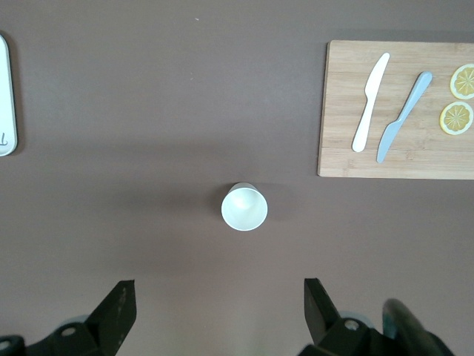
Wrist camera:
* **the cup breadth:** 8cm.
* **depth of the cutting board:** 54cm.
